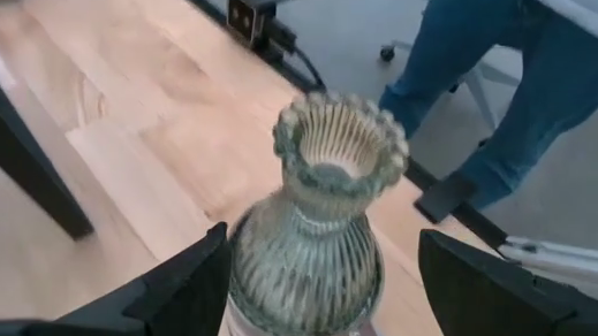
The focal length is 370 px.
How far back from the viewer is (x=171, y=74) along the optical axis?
1.204ft

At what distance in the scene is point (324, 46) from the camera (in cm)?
176.4

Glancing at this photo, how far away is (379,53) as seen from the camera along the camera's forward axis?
1.78 m

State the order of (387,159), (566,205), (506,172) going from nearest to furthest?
(387,159)
(506,172)
(566,205)

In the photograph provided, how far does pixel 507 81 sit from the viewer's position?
1619 mm

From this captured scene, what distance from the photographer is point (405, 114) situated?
3.603 ft

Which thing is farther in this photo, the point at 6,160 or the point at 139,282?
the point at 6,160

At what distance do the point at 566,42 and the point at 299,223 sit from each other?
74.7cm

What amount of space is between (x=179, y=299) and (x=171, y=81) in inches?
12.95

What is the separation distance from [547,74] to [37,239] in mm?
843

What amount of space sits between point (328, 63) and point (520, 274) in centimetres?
169.0

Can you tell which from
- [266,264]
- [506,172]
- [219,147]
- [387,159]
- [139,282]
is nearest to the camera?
[139,282]

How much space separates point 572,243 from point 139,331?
5.196 ft

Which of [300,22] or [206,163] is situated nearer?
[206,163]

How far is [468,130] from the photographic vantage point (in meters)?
1.54

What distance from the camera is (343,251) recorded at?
0.438 ft

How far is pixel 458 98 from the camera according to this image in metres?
1.65

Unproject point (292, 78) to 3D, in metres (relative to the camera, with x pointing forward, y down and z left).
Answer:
(0.379, -0.089, 0.007)

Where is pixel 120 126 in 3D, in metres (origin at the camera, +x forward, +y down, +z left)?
(0.321, -0.036, 0.154)

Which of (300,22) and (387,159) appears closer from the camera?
(387,159)

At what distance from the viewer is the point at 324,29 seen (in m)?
1.85

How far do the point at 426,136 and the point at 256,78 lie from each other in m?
1.25

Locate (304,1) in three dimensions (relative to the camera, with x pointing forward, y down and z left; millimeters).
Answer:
(1978, -866, -29)
